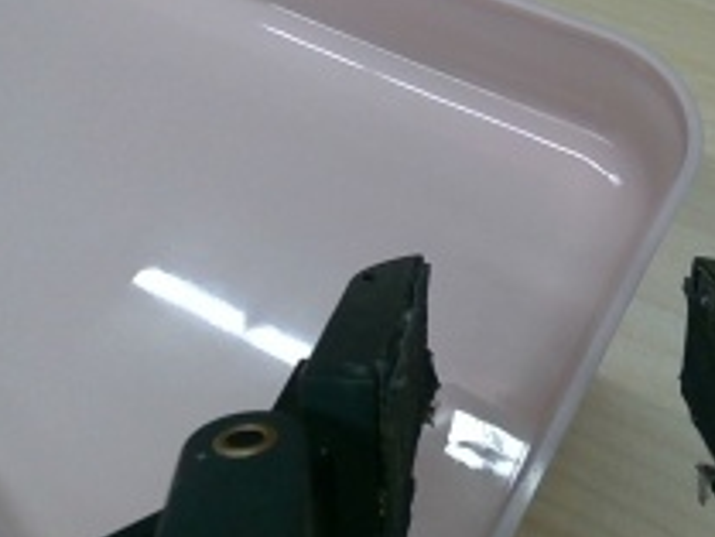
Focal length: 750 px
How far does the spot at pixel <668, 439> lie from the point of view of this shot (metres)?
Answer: 0.199 m
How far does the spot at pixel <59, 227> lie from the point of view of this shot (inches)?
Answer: 9.6 in
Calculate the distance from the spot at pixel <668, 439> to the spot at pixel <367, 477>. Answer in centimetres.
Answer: 15.2 cm
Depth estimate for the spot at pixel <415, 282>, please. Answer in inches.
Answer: 3.8 in
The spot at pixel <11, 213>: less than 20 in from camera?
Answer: Yes
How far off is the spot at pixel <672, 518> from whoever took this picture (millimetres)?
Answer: 191 mm
